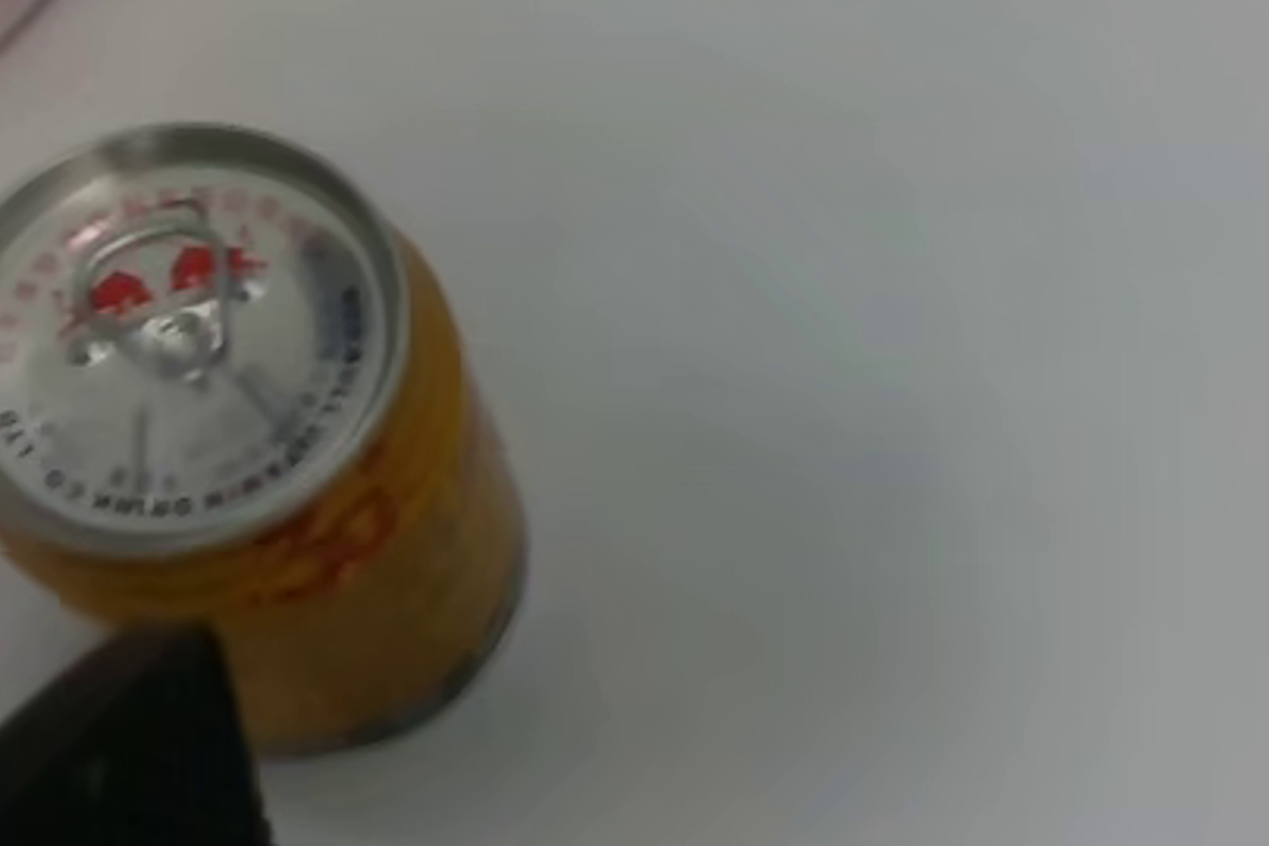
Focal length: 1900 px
Query: How wide must the gripper open to fit around the can?
(A) 12.5 centimetres
(B) 5.8 centimetres
(C) 2.7 centimetres
(D) 1.2 centimetres
Result: (B)
Query: Along the viewing direction, how far away is the can?
(A) 82.1 centimetres
(B) 22.9 centimetres
(C) 43.4 centimetres
(D) 155.4 centimetres
Result: (B)
